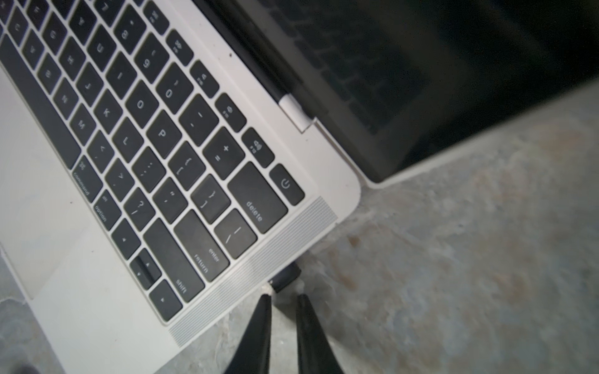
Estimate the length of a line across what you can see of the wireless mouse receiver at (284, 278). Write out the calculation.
Physical size ≈ 1.7 cm
Edge pixels: (272, 288), (299, 267)
Size in pixels = sqrt((299 - 272)^2 + (288 - 267)^2) = 34 px
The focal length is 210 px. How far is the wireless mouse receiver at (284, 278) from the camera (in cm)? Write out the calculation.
Distance from the camera = focal length * physical size / size in pixels = 210 * 1.7 / 34 = 10.5 cm
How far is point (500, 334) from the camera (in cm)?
7.8
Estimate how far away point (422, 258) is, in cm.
8.3
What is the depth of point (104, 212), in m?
0.12
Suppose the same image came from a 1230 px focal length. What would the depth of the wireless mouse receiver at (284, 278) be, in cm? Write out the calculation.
Distance from the camera = focal length * physical size / size in pixels = 1230 * 1.7 / 34 = 61.5 cm
